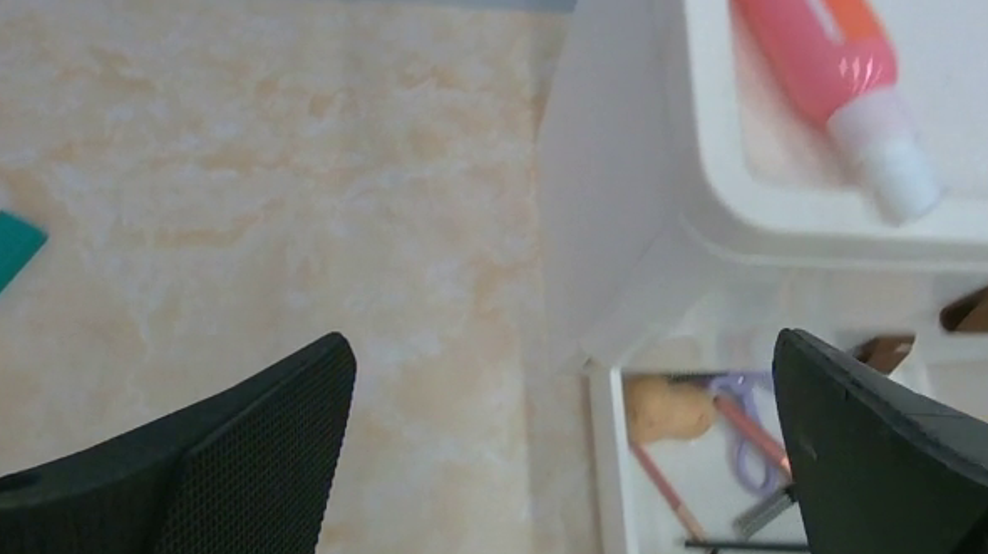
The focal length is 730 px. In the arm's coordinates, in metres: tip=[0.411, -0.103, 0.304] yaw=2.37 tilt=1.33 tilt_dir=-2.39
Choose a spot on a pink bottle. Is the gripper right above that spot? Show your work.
Pink bottle: at (819, 35)
Going straight down, the gripper lands at: (467, 510)
Error right in the image ≈ 0.080 m
Error up in the image ≈ 0.107 m
Image right, in the arm's axes = (cos(yaw), sin(yaw)) = (cos(2.37), sin(2.37)) = (-0.717, 0.697)
Image up, in the arm's axes = (-sin(yaw), cos(yaw)) = (-0.697, -0.717)
Move = error right · image right + error up · image up = 0.080 · (-0.717, 0.697) + 0.107 · (-0.697, -0.717) = (-0.132, -0.021) m
Goal = tip + move = (0.411, -0.103) + (-0.132, -0.021) = (0.279, -0.124) m
Length of the move = √((-0.132)² + (-0.021)²) = 0.134 m
Lined up (within 0.02 m)? 0.134 ≥ 0.02, so no
